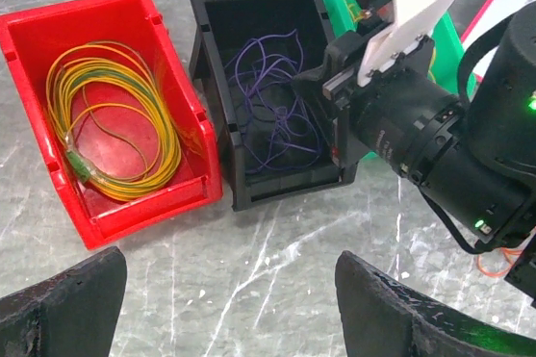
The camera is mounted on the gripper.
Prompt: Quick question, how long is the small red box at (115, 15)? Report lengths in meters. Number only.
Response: 0.183

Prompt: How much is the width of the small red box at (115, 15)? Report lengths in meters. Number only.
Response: 0.119

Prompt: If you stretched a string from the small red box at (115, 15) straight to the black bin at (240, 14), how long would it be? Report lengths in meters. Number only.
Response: 0.107

